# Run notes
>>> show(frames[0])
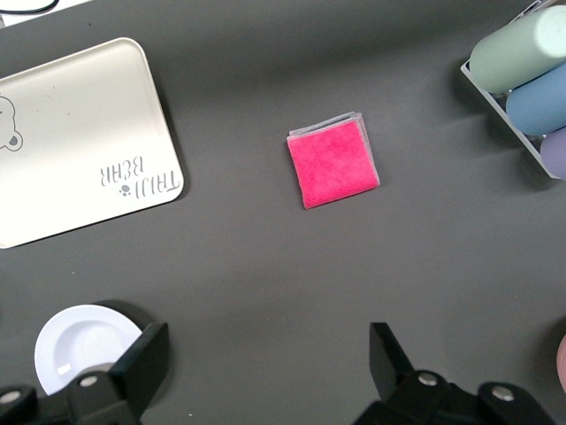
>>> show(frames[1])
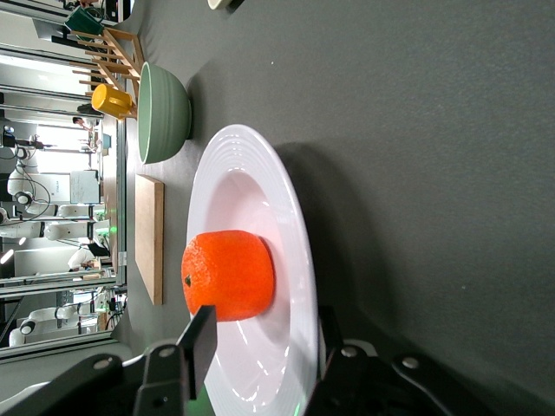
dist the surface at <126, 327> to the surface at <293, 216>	136cm
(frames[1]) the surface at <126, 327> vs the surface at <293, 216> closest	the surface at <293, 216>
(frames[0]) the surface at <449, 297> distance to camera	55cm
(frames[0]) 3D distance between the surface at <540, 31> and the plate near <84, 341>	80cm
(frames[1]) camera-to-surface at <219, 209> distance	29cm
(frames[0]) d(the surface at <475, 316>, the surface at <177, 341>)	51cm
